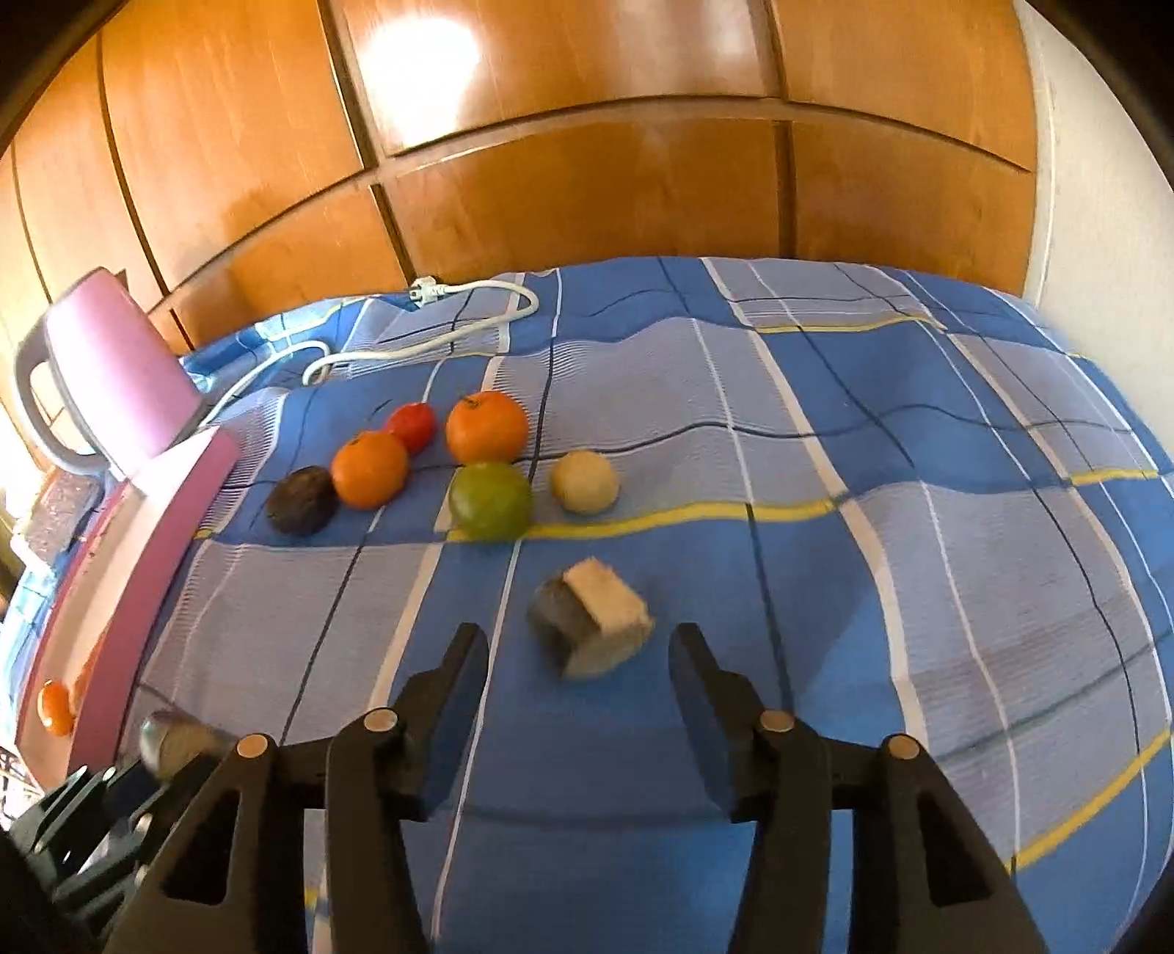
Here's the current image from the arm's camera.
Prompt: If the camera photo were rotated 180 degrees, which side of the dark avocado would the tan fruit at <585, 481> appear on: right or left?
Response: Left.

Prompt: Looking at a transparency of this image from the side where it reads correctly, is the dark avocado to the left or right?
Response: Left.

